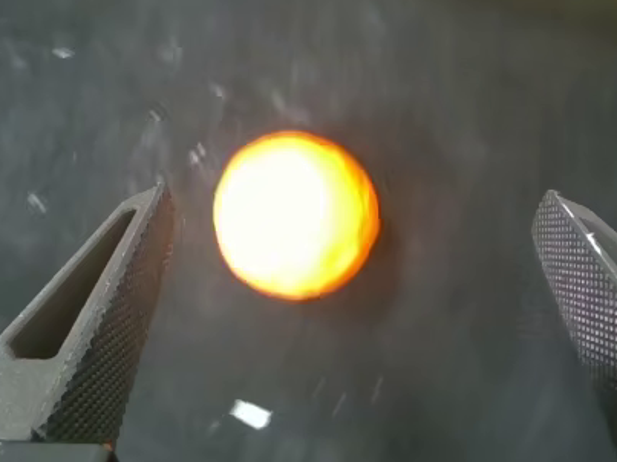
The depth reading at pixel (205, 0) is twenty-six centimetres.
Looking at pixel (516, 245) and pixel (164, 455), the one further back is pixel (164, 455).
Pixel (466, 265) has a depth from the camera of twenty-four centimetres.
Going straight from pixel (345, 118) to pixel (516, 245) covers ten centimetres.
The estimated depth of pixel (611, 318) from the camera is nine centimetres.
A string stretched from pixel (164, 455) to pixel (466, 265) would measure twenty-one centimetres.
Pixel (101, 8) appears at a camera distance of twenty-seven centimetres.
